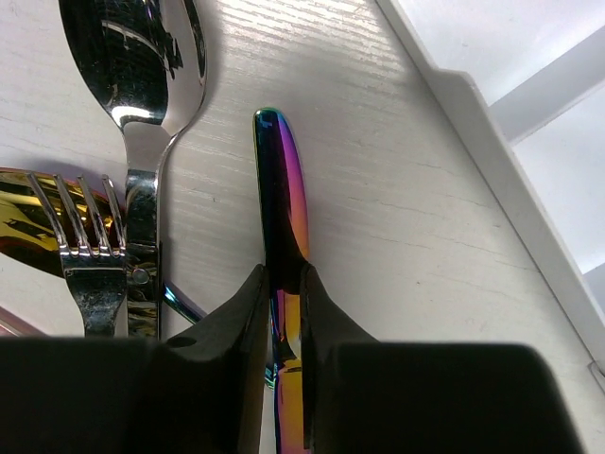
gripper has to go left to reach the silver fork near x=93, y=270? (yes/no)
yes

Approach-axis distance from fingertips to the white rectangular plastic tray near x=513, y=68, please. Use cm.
approx. 3.3 cm

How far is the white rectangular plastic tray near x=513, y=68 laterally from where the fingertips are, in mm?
right: 73 mm

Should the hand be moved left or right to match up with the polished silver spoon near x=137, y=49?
left

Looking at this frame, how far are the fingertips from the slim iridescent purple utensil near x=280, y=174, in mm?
approx. 42 mm

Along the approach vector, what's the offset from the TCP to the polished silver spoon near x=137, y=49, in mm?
approx. 26 mm

